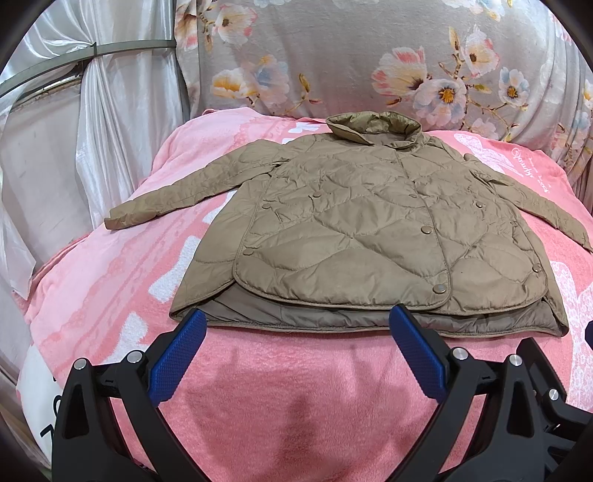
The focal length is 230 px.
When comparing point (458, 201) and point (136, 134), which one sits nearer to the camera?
point (458, 201)

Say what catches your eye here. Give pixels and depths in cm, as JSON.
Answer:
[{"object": "pink blanket", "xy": [259, 389], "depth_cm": 16.1}, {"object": "tan quilted jacket", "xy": [356, 230], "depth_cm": 25.4}, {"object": "grey floral cloth", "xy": [371, 56], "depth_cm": 47.2}]

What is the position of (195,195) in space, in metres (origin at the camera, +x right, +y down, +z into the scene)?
(-0.201, -0.090, 0.416)

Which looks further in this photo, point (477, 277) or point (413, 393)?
point (477, 277)

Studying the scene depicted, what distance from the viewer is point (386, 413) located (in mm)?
131

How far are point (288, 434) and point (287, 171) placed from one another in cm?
39.8

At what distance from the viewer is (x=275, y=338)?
0.644 feet

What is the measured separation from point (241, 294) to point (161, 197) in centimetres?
34.6

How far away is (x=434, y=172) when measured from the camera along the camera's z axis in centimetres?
38.3

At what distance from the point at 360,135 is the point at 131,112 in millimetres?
633

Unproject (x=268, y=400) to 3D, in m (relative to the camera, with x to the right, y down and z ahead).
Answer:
(-0.023, 0.131, 0.153)

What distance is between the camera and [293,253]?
9.18 inches

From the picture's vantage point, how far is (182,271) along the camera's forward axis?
277 mm

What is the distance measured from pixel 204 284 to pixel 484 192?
471mm

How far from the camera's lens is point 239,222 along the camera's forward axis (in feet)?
1.028

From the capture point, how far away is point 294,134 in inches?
25.27

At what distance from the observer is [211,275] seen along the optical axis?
0.243 meters
